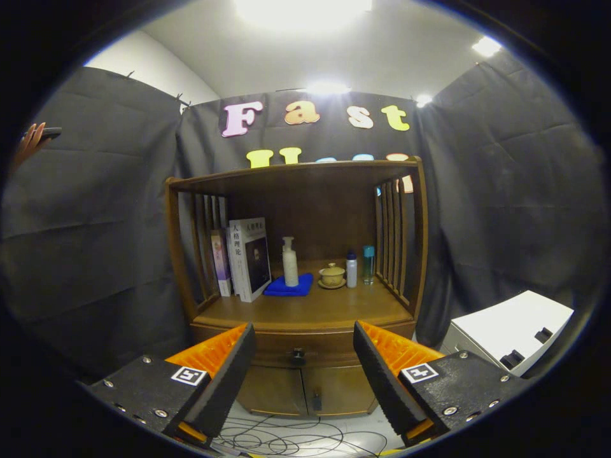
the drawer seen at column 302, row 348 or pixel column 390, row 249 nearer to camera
drawer seen at column 302, row 348
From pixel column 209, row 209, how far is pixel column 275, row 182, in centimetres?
23.8
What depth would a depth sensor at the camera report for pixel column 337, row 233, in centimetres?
72.8
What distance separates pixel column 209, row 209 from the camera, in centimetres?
59.4
